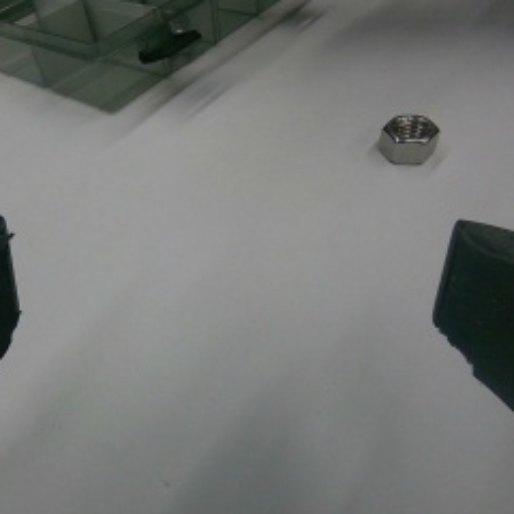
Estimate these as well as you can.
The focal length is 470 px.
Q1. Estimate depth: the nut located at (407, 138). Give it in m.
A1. Close to 0.208 m.

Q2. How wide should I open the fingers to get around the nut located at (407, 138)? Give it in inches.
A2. It's about 0.9 in across.

